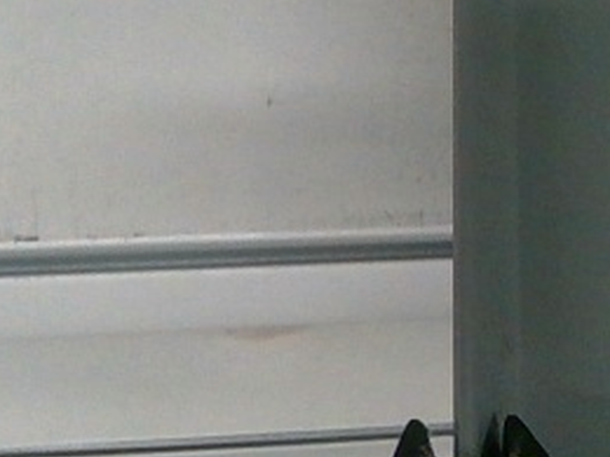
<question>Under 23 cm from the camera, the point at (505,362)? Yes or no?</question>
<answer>Yes.</answer>
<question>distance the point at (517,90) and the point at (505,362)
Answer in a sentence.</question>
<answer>That's roughly 3.6 cm.</answer>
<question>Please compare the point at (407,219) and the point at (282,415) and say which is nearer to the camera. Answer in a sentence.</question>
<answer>The point at (407,219) sits closer.</answer>
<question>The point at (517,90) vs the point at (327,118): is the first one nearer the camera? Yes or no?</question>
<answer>Yes.</answer>
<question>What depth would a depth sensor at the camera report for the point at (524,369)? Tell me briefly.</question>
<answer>Somewhere near 10.5 cm.</answer>
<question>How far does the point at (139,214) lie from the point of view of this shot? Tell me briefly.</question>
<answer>27.2 cm from the camera.</answer>
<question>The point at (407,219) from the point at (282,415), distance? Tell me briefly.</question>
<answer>Around 31.3 cm.</answer>
